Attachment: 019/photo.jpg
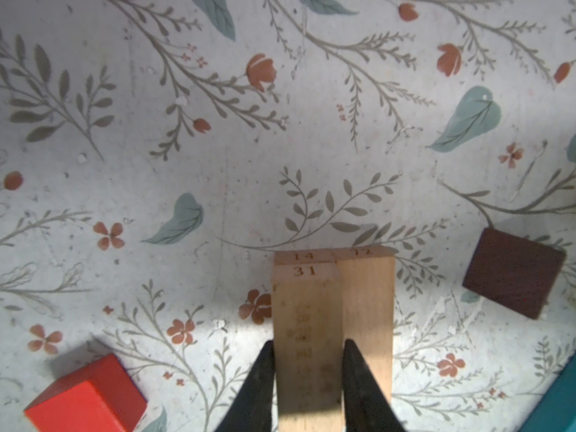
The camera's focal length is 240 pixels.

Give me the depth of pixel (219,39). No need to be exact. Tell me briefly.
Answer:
95 millimeters or so.
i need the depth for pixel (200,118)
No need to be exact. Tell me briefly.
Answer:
100 millimeters.
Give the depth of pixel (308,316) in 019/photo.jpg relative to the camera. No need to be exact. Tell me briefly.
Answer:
It's roughly 83 millimeters from the lens.
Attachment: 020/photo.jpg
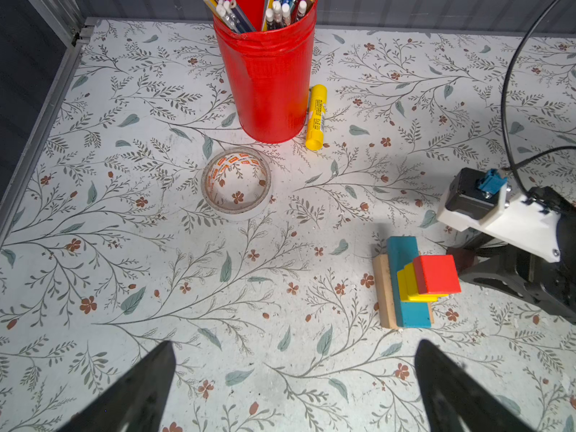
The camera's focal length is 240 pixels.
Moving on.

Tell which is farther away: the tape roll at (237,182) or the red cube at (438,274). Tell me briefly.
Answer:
The tape roll, by depth.
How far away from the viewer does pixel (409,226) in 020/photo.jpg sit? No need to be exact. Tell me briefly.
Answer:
Approximately 323 millimeters.
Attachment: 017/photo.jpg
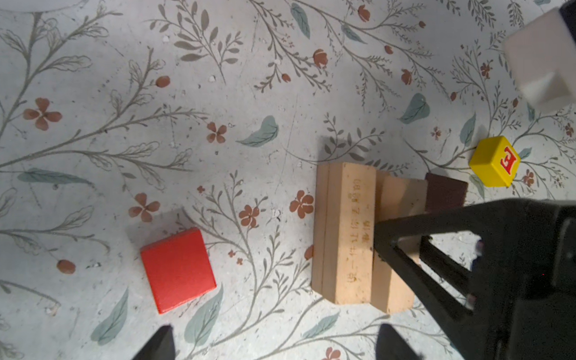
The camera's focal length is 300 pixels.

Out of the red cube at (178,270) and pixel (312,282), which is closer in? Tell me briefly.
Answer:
The red cube at (178,270) is the nearer one.
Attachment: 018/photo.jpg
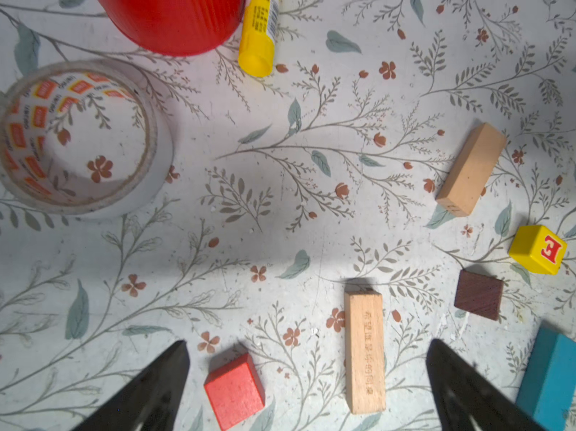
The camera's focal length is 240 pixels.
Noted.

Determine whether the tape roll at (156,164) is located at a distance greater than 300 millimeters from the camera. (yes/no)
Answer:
no
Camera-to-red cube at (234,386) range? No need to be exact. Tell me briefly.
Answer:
The red cube at (234,386) sits about 159 millimeters away.
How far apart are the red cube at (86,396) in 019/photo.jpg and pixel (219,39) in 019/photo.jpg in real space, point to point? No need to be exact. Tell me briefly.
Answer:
It comes to 142 millimeters.
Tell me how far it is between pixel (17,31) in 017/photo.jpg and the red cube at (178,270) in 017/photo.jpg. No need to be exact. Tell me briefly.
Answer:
About 131 millimeters.
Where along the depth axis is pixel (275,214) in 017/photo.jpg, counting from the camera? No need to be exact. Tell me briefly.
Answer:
Looks like 188 millimeters.
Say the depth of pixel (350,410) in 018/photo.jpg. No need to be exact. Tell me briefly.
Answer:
Pixel (350,410) in 018/photo.jpg sits about 165 millimeters away.
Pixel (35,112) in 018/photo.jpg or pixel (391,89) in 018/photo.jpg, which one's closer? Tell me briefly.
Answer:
Pixel (35,112) in 018/photo.jpg is closer to the camera.
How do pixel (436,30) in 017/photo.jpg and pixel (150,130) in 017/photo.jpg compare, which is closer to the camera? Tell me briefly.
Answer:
Pixel (150,130) in 017/photo.jpg is in front.
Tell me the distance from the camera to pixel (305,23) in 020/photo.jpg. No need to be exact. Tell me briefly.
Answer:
The camera is 238 millimeters from pixel (305,23) in 020/photo.jpg.
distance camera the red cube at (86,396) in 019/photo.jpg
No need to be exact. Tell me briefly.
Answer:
Its depth is about 105 millimeters.
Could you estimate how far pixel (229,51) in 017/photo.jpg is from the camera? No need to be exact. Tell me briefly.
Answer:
178 millimeters or so.
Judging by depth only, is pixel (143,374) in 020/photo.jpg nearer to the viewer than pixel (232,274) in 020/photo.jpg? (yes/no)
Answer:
yes
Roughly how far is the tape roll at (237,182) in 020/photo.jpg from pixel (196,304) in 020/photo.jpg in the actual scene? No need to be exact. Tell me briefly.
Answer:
The distance is about 156 millimeters.
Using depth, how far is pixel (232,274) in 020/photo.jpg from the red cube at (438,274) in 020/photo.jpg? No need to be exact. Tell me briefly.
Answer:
They're about 220 millimeters apart.
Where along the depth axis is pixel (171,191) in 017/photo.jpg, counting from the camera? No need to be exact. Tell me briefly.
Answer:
Roughly 162 millimeters.
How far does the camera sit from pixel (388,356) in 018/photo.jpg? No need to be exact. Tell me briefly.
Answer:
I'd estimate 181 millimeters.
